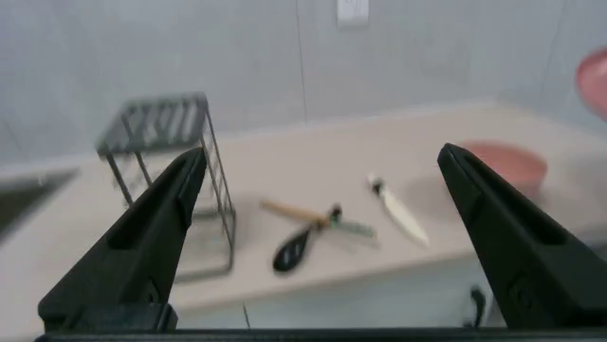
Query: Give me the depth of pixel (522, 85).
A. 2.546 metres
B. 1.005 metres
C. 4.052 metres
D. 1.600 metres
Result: B
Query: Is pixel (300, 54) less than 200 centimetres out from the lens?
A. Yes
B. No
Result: A
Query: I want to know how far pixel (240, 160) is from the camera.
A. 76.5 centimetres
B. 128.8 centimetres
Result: A
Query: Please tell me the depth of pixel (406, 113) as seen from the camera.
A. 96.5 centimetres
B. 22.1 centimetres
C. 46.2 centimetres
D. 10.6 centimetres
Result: A
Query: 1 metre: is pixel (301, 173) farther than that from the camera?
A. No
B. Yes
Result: A
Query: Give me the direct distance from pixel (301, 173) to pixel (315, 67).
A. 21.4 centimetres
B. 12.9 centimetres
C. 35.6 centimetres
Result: C
